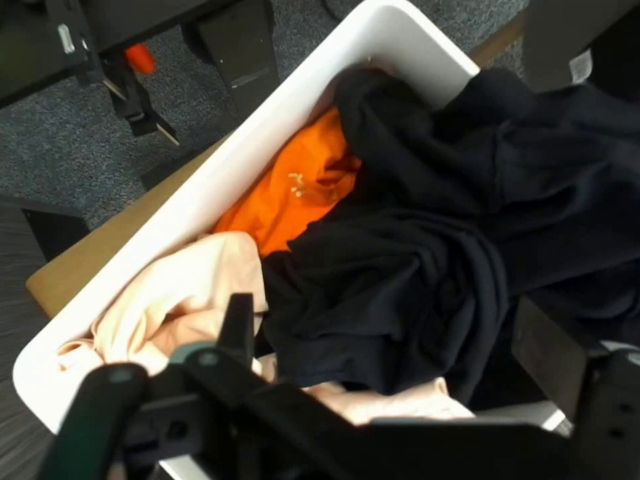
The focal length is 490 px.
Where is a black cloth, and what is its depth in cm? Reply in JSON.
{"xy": [385, 285], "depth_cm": 30.0}
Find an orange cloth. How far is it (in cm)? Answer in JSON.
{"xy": [308, 181], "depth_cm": 43.9}
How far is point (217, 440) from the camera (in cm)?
11.5
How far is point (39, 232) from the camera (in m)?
0.945
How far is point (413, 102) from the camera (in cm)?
37.5
